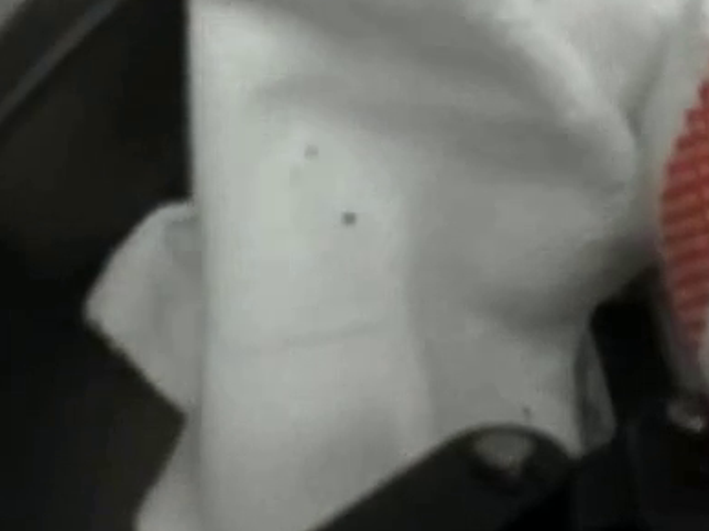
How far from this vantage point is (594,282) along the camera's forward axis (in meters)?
0.16

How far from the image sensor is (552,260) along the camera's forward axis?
15.6 cm

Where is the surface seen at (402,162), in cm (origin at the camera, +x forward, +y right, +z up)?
(16.0, 0.6, 1.2)

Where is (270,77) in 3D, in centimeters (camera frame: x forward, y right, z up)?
(15.8, -1.0, 2.2)

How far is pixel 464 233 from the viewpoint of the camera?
0.523 ft

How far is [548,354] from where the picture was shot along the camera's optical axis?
6.46 inches

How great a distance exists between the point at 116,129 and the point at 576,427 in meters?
0.07

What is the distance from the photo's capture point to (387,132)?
6.25 inches

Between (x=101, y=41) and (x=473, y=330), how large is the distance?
6.1 cm

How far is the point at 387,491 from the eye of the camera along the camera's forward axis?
4.55 inches

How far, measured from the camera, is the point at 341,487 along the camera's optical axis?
0.536 ft

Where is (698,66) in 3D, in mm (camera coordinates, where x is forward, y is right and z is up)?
(135, 35, 20)

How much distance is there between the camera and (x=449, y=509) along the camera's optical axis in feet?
0.37

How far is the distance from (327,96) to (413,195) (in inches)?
0.61

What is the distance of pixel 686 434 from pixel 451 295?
0.143ft

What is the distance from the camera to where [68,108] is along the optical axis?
0.18 meters
